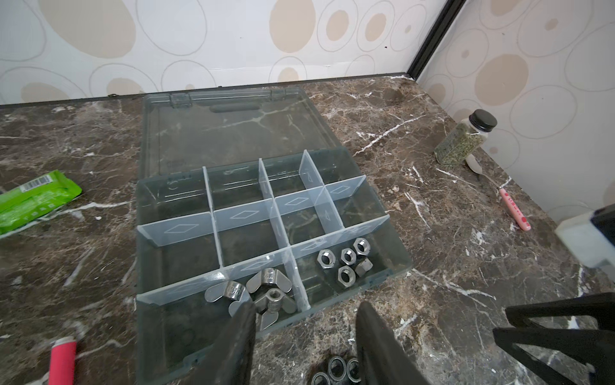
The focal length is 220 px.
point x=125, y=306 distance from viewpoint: 23 centimeters
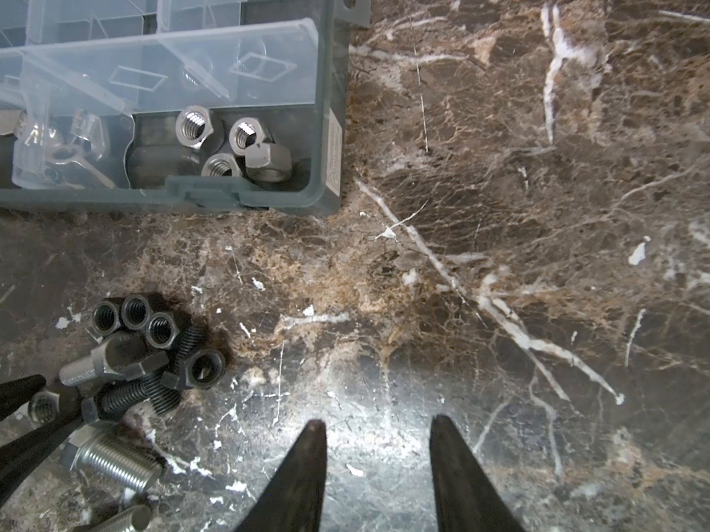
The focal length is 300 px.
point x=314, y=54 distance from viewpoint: 14 centimeters
